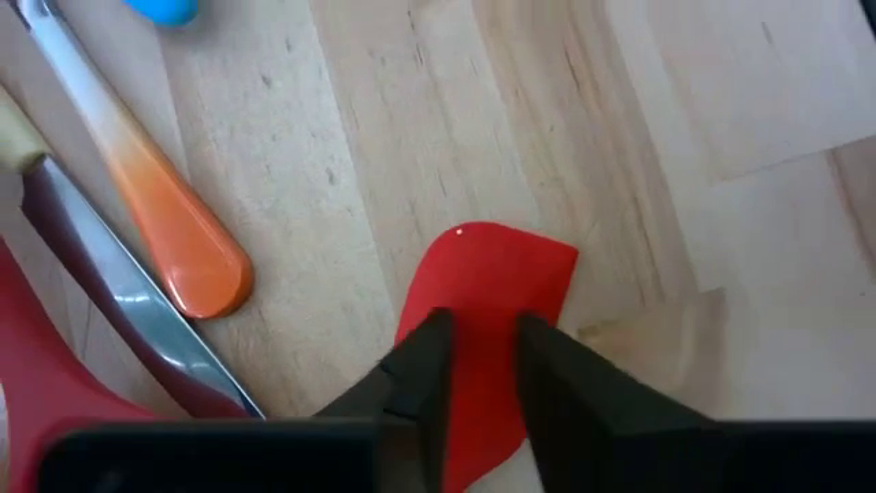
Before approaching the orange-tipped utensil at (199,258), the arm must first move 6.5 centimetres left and 1.9 centimetres up.
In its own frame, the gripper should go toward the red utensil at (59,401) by 9.3 centimetres left and 0.8 centimetres down.
